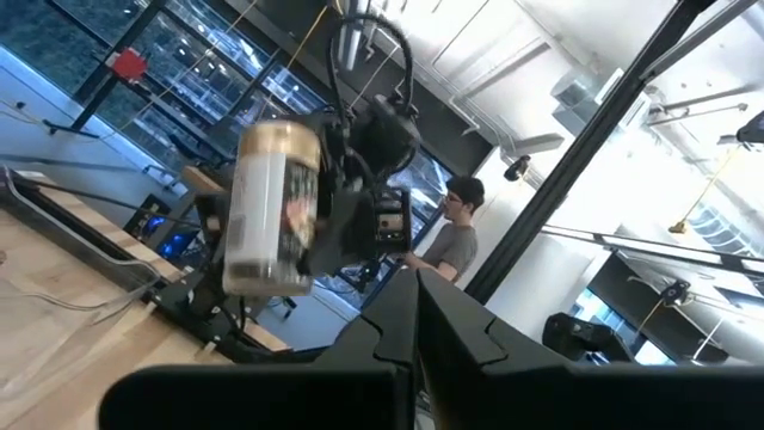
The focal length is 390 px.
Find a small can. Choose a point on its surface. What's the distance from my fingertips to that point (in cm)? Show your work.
Where the fingertips would meet: at (420, 286), depth: about 11.0 cm
Small can: at (275, 192), depth: about 25.0 cm
Forward = object depth - fingertip depth = 25.0 - 11.0 = 14.0 cm
Right of the fingertips: about -8.1 cm
Down from the fingertips: about -3.6 cm
Total distance = sqrt(forward^2 + right^2 + down^2) = sqrt(14.0^2 + (-8.1)^2 + (-3.6)^2) = 16.6 cm
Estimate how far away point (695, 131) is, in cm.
278.4
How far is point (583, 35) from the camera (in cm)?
284.0
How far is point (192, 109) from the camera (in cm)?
411.8
